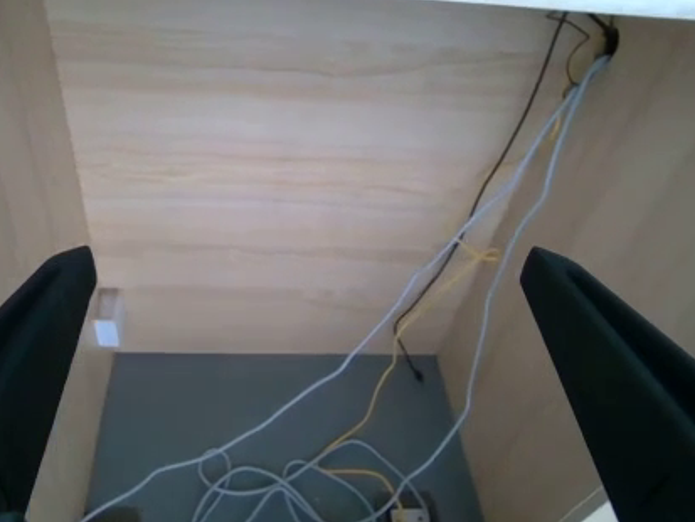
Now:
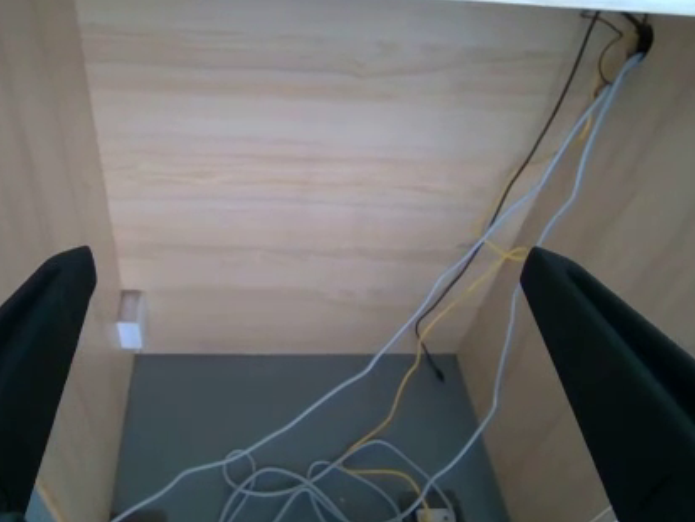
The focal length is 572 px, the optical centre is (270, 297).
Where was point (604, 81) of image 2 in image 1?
[572, 83]
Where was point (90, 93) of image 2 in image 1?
[61, 90]
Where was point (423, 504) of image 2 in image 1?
[397, 504]
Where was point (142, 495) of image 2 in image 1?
[115, 493]
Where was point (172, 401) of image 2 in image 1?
[150, 399]
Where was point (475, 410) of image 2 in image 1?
[452, 411]
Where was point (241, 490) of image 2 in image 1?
[215, 489]
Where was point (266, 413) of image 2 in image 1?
[244, 412]
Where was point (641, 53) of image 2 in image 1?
[608, 55]
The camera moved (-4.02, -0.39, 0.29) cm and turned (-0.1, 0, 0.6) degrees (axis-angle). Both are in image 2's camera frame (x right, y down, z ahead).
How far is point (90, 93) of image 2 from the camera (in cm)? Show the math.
Match in image 1: (61, 90)
Lens distortion: small
Without the rotation = (61, 90) rotated by (0.1, 0, -0.6) degrees = (59, 91)
Shift in x = 59 - 90 = -31 px
Pixels from centre = 59 - 270 = -211 px
Depth = (focal length × move right - pixels from centre × move ahead) / shift = (572 × (-4.02) - (-211) × 0.29) / (-31) = (-2299.44 - (-61.19)) / (-31) = -2238.25 / (-31) = 72.2 cm
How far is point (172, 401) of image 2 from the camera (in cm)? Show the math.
Match in image 1: (150, 399)
Lens distortion: small
Without the rotation = (150, 399) rotated by (0.1, 0, -0.6) degrees = (151, 399)
Shift in x = 151 - 172 = -21 px
Pixels from centre = 151 - 270 = -119 px
Depth = (focal length × move right - pixels from centre × move ahead) / shift = (572 × (-4.02) - (-119) × 0.29) / (-21) = (-2299.44 - (-34.51)) / (-21) = -2264.93 / (-21) = 107.9 cm
